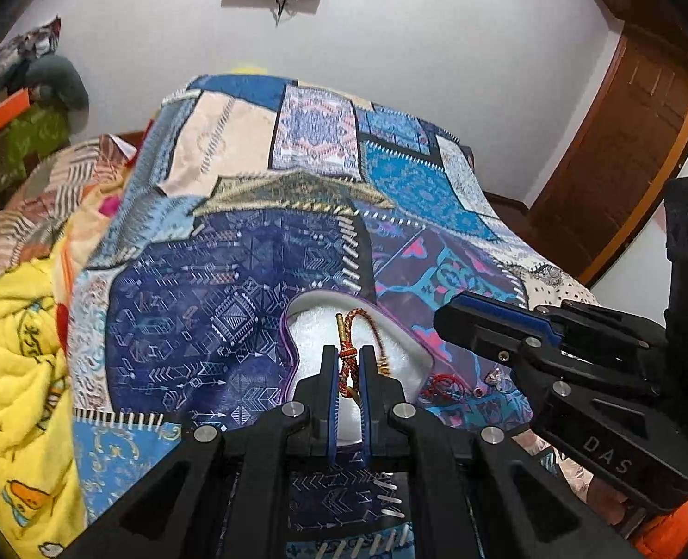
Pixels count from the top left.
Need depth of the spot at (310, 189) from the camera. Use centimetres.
32.4
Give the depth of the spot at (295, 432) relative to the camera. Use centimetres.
7.3
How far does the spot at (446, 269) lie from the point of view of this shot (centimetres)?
26.0
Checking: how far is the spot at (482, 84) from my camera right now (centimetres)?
115.7
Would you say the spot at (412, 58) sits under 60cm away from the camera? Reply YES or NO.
NO
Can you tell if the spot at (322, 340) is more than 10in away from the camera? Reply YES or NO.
NO
